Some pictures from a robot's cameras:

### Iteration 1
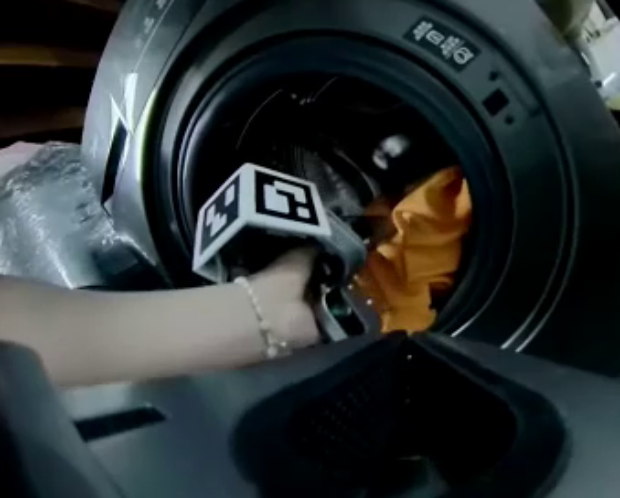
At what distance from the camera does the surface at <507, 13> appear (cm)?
12.2
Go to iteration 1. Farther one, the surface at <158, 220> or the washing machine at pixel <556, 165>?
surface at <158, 220>

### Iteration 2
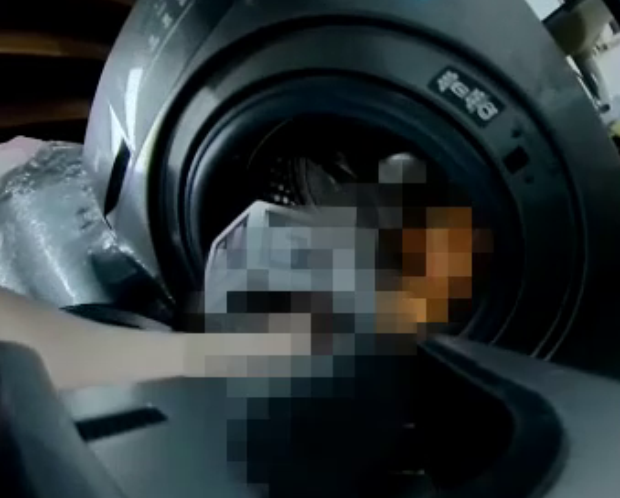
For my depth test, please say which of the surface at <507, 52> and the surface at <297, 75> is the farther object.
surface at <297, 75>
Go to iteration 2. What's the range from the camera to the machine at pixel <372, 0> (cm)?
14.6
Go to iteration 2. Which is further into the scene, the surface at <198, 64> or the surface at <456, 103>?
surface at <198, 64>
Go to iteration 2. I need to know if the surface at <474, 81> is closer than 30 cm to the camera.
yes
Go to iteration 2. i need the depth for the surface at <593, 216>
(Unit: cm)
15.1
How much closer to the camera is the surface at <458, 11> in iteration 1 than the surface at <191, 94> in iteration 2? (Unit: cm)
11.5
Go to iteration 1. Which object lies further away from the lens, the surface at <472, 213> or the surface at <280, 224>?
surface at <472, 213>
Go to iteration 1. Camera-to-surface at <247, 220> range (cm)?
18.4
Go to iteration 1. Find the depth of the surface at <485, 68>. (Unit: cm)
15.3
